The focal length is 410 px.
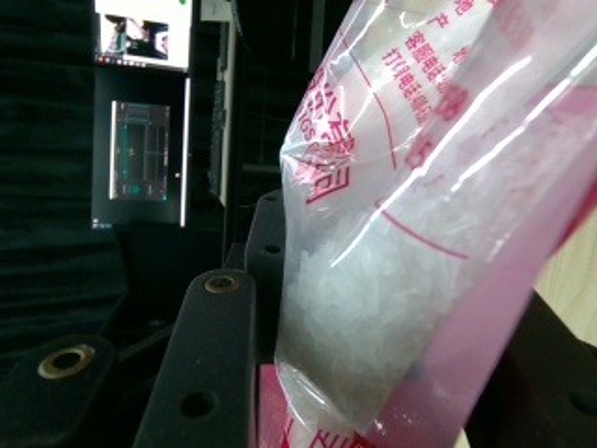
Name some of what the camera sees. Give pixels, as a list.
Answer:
- bag [439, 215]

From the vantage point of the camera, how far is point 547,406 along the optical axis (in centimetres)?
5.0

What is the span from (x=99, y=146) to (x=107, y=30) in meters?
0.45

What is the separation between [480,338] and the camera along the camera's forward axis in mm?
58

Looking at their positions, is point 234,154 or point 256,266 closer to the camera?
point 256,266

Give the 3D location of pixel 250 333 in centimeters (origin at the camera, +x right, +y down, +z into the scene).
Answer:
(-0.7, 1.7, 6.4)

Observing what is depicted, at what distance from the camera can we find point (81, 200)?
6.019 ft

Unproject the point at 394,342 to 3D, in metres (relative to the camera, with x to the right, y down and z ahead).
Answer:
(0.016, 0.019, 0.066)

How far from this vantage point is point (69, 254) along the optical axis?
1860 mm

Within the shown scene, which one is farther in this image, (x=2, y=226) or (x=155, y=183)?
(x=2, y=226)

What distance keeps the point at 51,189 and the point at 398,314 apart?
6.806 ft

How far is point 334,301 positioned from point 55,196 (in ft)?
6.75

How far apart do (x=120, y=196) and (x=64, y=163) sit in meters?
0.39

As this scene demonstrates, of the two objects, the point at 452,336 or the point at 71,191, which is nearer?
the point at 452,336

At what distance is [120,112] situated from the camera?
5.315 ft

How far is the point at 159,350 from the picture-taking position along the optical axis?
2.79 inches

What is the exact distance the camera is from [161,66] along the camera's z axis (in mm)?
1631

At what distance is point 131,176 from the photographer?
5.378ft
